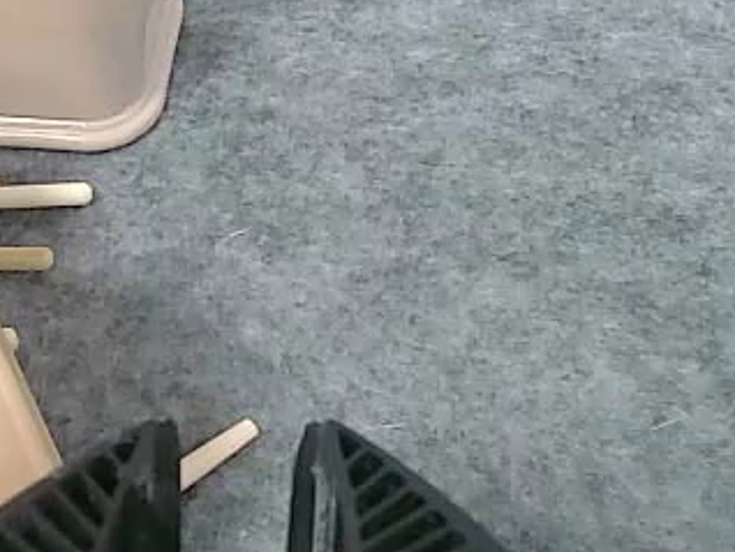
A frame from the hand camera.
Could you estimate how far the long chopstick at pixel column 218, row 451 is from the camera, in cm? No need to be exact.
About 21 centimeters
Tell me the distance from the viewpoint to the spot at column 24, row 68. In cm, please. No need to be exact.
About 25 centimeters
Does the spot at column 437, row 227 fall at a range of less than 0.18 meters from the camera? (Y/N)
N
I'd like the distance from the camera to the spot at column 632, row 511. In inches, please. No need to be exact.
About 8 inches
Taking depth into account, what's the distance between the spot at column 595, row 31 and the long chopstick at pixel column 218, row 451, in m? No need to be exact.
About 0.17 meters
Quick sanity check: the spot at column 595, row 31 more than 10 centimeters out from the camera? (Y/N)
Y
